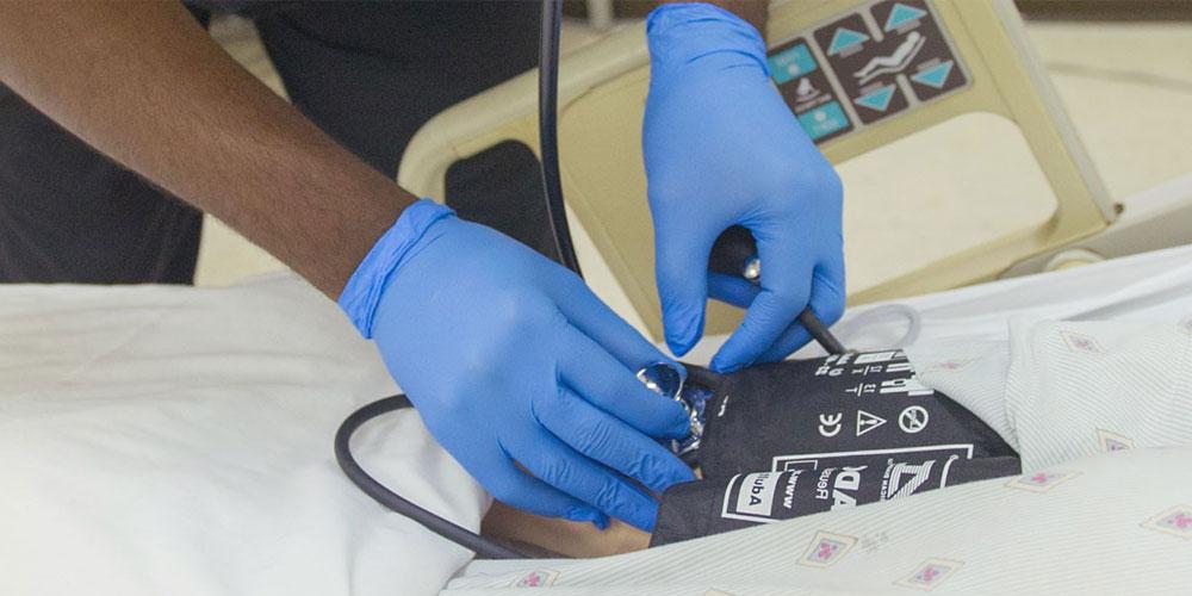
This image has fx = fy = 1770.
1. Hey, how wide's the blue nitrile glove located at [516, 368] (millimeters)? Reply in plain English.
About 102 millimeters across.
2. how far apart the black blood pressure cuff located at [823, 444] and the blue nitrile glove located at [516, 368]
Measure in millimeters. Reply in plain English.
roughly 148 millimeters
